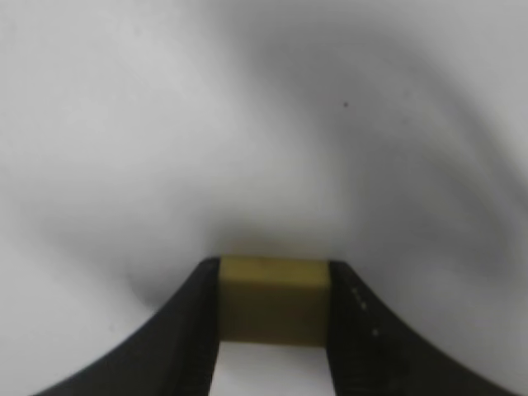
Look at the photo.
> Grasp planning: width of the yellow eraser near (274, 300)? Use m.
It measures about 0.027 meters.
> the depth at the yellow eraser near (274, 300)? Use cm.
Approximately 10.1 centimeters.
